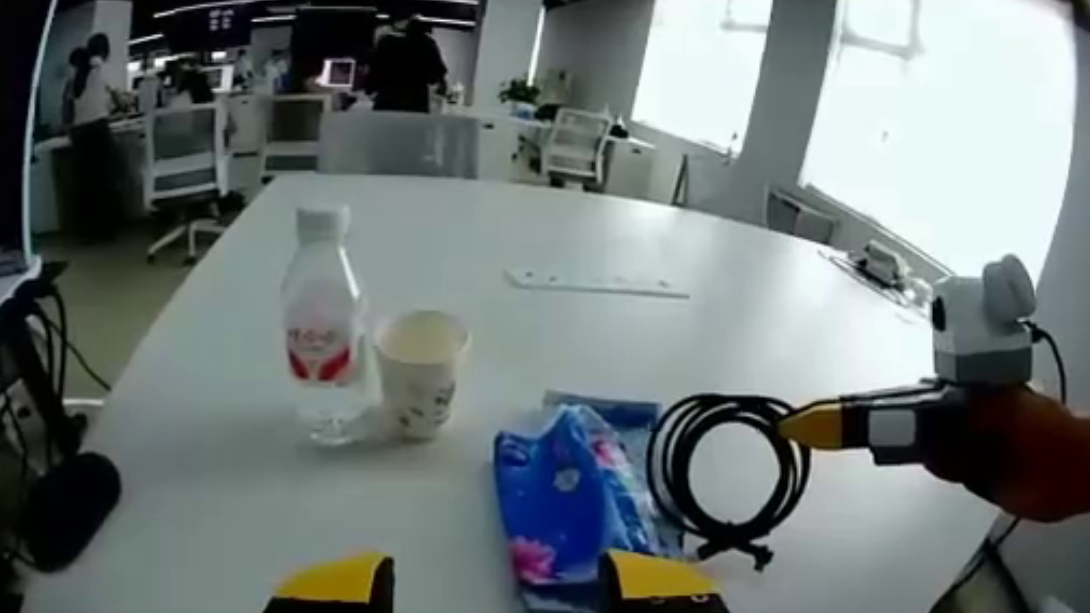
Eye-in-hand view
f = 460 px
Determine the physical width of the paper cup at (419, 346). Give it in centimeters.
5.1 cm
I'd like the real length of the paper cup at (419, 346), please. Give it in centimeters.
9.5 cm
